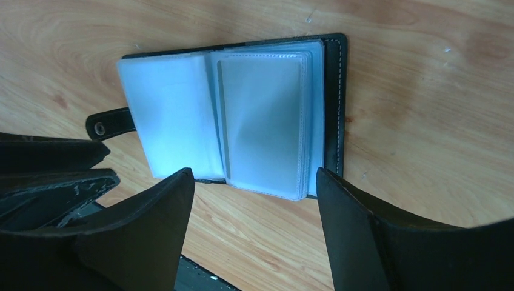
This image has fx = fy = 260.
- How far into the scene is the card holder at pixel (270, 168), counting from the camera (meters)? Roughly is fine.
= 0.17
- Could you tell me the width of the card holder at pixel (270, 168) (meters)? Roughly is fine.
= 0.10
